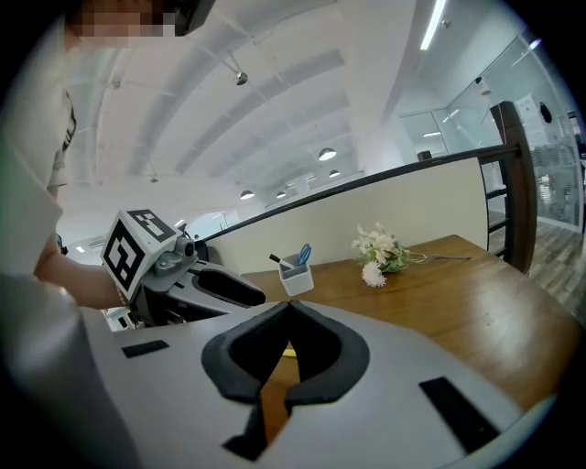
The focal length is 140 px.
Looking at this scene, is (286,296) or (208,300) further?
(286,296)

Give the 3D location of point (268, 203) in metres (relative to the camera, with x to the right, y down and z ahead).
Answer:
(-1.066, -1.298, 6.327)

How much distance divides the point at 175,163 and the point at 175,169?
12.28 inches

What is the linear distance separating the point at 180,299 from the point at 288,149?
521.4cm

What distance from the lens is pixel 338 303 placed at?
292mm

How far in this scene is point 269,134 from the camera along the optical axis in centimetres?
349.9

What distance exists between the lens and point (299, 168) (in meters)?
5.514

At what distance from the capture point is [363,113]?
236.2 cm

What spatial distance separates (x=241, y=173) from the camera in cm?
500.7

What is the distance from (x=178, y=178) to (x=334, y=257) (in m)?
5.416

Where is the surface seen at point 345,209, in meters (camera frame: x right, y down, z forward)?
(0.205, -0.084, 0.499)

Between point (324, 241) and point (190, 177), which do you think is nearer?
point (324, 241)

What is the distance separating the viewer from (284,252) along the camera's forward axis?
625 millimetres

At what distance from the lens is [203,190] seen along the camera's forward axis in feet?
14.631

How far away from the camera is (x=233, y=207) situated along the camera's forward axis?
5.424m

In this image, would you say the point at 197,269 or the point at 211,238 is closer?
the point at 197,269

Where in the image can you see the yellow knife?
(288, 350)

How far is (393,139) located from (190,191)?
5947mm
